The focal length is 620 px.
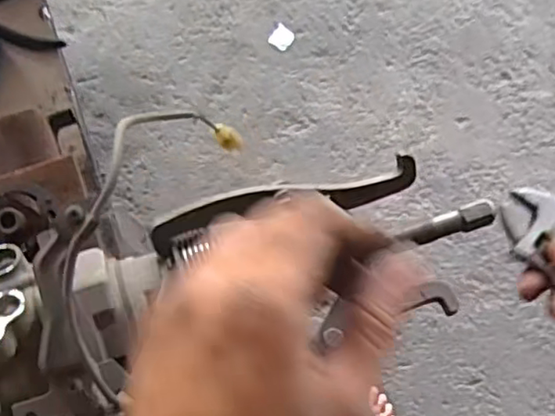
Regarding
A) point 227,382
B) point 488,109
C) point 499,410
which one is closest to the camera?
point 227,382

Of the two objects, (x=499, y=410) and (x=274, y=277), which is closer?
(x=274, y=277)

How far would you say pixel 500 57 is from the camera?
156.9cm

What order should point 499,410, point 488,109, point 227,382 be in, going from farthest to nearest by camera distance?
point 488,109 > point 499,410 > point 227,382

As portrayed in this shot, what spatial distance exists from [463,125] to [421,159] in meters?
0.12

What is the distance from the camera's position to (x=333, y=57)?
5.004 ft

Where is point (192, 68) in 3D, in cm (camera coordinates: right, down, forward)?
(-20.3, -31.6, 147.5)

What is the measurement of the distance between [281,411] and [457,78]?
1.45m

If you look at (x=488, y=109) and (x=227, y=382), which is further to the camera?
(x=488, y=109)

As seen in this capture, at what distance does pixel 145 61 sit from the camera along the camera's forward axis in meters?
1.46

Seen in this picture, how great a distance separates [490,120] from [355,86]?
1.024 ft

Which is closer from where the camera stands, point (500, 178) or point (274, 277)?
point (274, 277)

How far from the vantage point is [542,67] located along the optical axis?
1572 millimetres

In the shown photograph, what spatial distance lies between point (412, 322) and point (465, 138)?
438 millimetres

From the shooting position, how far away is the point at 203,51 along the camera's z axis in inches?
58.38

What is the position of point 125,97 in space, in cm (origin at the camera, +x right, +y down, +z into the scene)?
(-35.7, -25.2, 144.5)

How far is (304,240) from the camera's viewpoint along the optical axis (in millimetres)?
215

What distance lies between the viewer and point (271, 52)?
1.50 m

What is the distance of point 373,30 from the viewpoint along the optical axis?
5.090 ft

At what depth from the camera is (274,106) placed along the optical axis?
1.48m

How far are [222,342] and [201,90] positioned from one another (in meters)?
1.32

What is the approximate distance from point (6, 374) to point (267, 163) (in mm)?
1158

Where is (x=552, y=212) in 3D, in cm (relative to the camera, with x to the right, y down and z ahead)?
(18.2, 0.7, 45.6)
